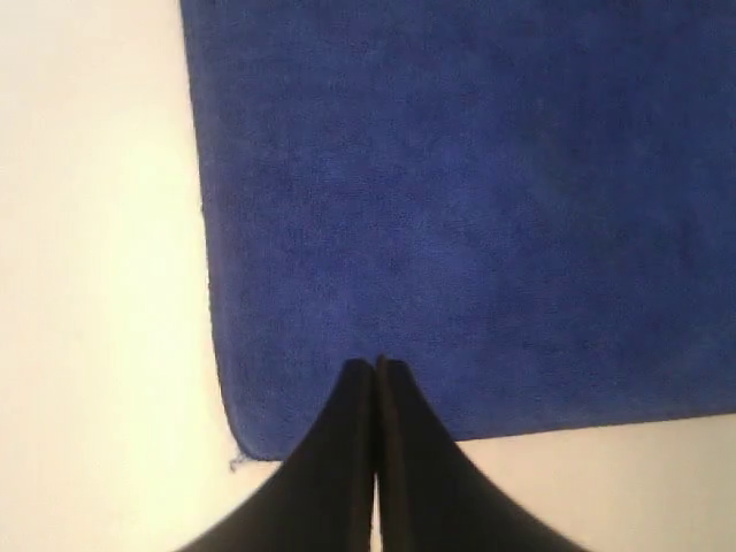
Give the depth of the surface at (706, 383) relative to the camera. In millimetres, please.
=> 264 mm.
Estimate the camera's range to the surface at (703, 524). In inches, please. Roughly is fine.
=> 10 in.
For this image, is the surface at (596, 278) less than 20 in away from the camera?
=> Yes.
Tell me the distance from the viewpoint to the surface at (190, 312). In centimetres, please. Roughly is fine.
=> 26 cm.
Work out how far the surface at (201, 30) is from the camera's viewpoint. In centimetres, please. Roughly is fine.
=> 26 cm.
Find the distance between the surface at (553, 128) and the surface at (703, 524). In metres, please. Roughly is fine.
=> 0.20 m.
